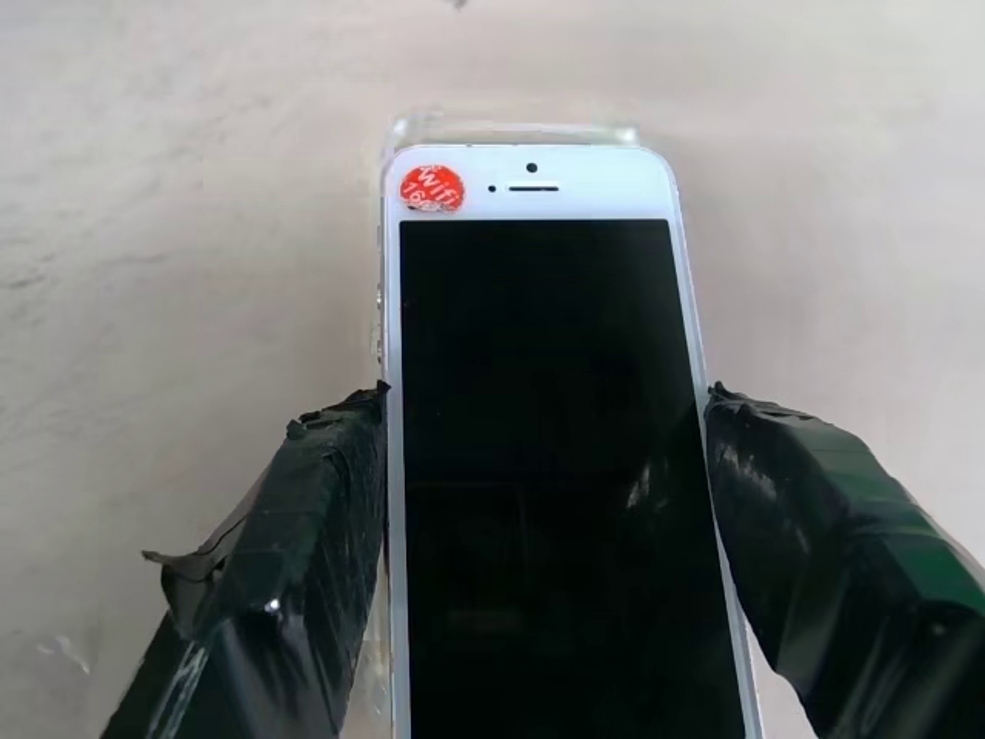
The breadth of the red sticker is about 0.012 m.
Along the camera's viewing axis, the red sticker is 0.113 m out.
